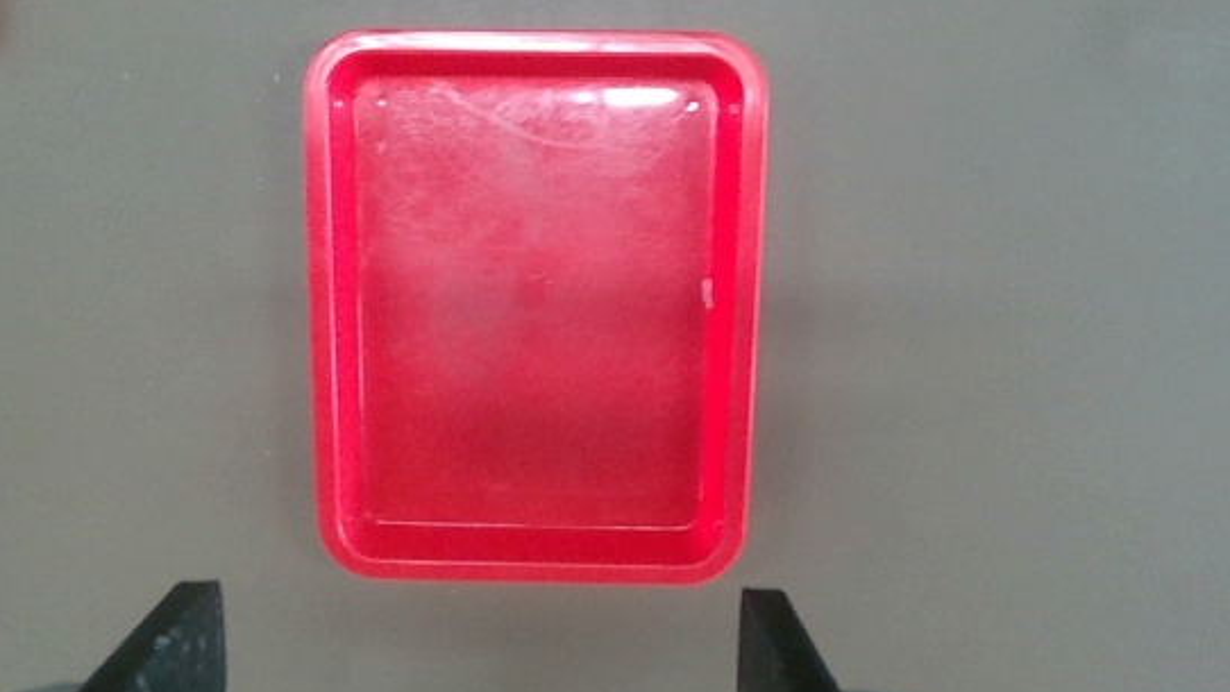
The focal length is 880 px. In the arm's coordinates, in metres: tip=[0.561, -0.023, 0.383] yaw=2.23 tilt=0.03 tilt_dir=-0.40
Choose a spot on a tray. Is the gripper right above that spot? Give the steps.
Tray: at (532, 307)
Where the gripper would land: (543, 300)
Error right in the picture: about -0.007 m
Error up in the picture: about -0.004 m
Picture right, in the arm's axes = (cos(yaw), sin(yaw)) = (cos(2.23), sin(2.23)) = (-0.612, 0.790)
Picture up, in the arm's axes = (-sin(yaw), cos(yaw)) = (-0.790, -0.612)
Move = error right * picture right + error up * picture up = -0.007 * (-0.612, 0.790) + (-0.004) * (-0.790, -0.612) = (0.007, -0.003) m
New position = tip + move = (0.561, -0.023) + (0.007, -0.003) = (0.568, -0.026) m
Distance to move = sqrt(0.007^2 + (-0.003)^2) = 0.008 m
Lined up (within 0.02 m)? 0.008 < 0.02, so yes
